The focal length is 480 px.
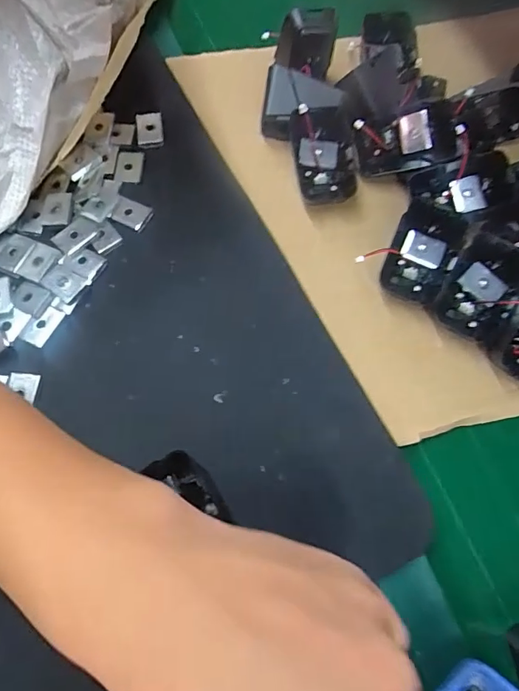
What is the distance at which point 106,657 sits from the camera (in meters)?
0.141

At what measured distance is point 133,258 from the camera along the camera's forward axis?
33.7 cm

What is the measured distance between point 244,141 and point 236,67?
3.24 inches

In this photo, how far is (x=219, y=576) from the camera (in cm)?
14.7

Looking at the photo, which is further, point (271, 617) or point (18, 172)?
point (18, 172)

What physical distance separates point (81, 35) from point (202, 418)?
0.251 m

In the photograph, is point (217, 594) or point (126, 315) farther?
point (126, 315)

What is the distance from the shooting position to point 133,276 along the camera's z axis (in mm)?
334

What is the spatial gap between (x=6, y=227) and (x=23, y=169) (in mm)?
43

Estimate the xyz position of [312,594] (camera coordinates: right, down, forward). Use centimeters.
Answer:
(1.7, 7.7, 15.0)

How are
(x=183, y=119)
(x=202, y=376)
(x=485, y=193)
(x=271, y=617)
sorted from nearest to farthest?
(x=271, y=617) < (x=202, y=376) < (x=485, y=193) < (x=183, y=119)

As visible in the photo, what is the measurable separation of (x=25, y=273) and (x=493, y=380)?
324mm

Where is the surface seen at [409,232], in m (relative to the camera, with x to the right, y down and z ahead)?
(0.104, -0.079, 0.336)

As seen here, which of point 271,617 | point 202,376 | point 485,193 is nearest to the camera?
point 271,617

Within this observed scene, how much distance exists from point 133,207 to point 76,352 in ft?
0.375

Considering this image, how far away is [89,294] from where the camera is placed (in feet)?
1.085

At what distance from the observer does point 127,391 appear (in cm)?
30.7

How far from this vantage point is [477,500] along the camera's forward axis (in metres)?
0.299

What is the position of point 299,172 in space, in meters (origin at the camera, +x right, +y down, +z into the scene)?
(0.031, -0.133, 0.371)

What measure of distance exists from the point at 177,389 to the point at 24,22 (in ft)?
0.788

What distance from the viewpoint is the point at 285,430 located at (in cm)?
29.9

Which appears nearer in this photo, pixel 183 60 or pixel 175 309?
pixel 175 309

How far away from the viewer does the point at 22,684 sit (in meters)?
0.255
